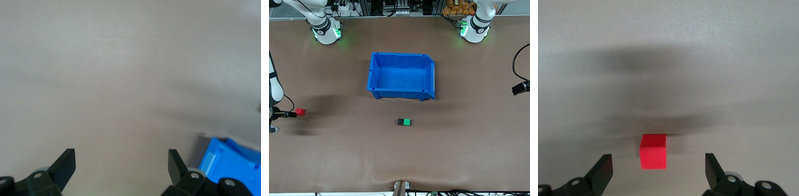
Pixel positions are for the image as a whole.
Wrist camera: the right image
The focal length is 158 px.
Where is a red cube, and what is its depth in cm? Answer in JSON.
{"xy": [653, 152], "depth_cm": 20.8}
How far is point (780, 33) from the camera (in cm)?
19.5
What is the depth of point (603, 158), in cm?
13.7
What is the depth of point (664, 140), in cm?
22.1
